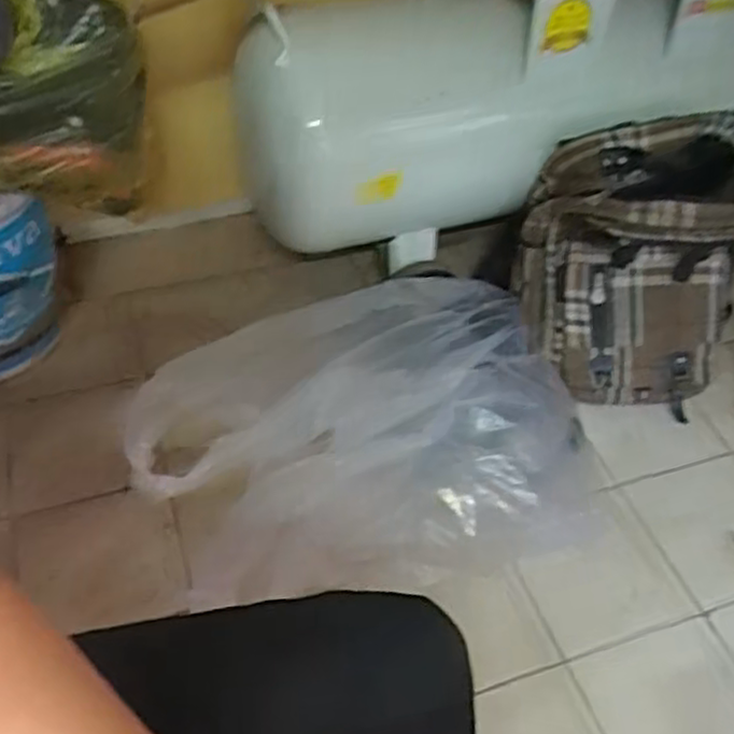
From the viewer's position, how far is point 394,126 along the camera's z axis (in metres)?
1.018

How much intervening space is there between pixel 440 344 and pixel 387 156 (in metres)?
0.283

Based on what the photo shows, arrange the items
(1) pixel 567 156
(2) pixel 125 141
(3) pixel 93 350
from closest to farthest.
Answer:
(2) pixel 125 141 < (1) pixel 567 156 < (3) pixel 93 350

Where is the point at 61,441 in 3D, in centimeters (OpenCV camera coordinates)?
(-43.8, 10.7, 111.9)

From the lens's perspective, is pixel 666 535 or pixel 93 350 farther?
pixel 93 350

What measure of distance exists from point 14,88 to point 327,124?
384 mm

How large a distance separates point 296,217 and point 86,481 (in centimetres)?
51.6

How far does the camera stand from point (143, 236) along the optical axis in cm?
135.5

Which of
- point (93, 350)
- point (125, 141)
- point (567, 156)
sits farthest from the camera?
point (93, 350)

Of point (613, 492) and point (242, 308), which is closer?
point (613, 492)

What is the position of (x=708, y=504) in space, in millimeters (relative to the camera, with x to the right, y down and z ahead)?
(455, 183, 1037)

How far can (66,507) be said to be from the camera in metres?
1.010

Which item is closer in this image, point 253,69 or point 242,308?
point 253,69

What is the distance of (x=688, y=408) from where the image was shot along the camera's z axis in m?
1.107

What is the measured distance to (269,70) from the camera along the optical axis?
964 millimetres

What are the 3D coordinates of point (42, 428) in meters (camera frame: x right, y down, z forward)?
(-0.466, 0.089, 1.120)

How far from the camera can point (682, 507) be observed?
103.5cm

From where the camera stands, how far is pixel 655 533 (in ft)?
3.295

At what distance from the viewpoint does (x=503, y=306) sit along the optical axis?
3.567 ft

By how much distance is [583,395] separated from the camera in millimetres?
1101

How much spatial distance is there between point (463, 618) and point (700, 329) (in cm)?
51.9

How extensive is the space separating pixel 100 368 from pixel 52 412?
0.587 feet

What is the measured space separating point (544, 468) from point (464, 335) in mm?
196
